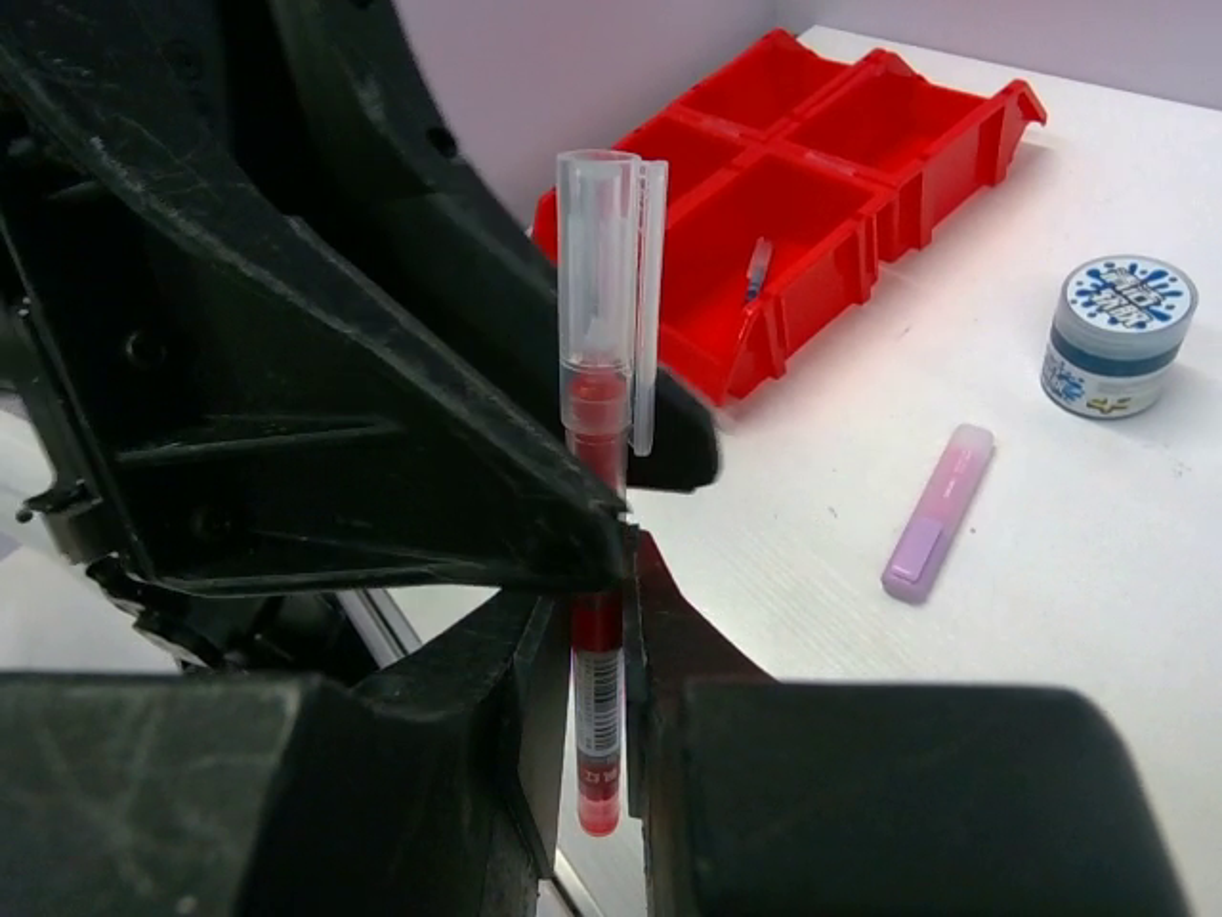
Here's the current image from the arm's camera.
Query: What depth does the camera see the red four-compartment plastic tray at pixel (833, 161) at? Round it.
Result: It's about 52 cm away.
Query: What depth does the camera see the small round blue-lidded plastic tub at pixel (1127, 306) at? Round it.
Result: It's about 40 cm away.
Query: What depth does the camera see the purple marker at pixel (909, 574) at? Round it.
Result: It's about 40 cm away.
